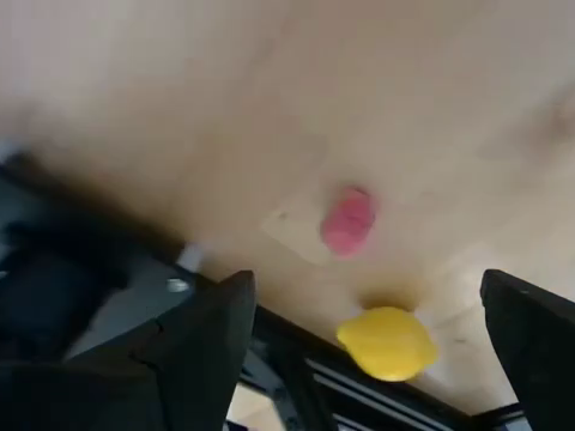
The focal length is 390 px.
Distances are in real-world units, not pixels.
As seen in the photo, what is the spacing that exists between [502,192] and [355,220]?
0.233 feet

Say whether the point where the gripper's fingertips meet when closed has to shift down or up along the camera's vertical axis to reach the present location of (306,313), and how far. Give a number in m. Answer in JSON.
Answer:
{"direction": "down", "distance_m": 0.045}

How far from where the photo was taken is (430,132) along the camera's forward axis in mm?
160

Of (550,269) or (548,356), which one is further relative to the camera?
(550,269)

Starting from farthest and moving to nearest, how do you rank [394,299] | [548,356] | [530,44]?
[394,299]
[530,44]
[548,356]

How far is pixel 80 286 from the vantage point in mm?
199

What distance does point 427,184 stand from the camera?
17.7 centimetres

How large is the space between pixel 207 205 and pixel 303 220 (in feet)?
0.16

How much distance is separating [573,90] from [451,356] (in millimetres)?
200

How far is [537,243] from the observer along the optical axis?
191 mm

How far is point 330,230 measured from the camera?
19.2cm

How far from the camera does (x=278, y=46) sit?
0.15 metres

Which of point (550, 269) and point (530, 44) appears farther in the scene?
point (550, 269)

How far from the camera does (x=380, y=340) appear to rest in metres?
0.22

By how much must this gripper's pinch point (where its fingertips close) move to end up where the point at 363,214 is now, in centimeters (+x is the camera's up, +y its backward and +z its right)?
(2.0, -7.3, 1.6)

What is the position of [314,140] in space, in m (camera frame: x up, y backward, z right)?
(0.033, -0.170, 0.012)

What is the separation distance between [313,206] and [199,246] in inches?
2.87

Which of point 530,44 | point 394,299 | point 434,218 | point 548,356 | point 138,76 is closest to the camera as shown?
point 548,356

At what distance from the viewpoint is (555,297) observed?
7.6 centimetres

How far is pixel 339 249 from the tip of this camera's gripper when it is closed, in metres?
0.08

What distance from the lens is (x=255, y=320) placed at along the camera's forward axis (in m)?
0.25

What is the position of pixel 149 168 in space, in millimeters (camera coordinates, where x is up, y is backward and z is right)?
(23, -192, -66)

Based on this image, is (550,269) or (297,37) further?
(550,269)

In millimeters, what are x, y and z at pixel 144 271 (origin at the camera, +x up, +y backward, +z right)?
(-30, -215, -76)

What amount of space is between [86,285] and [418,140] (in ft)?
0.58

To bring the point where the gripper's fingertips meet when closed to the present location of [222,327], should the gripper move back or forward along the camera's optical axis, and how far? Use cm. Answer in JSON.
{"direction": "back", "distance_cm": 2.2}

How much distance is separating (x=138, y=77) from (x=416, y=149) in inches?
4.70
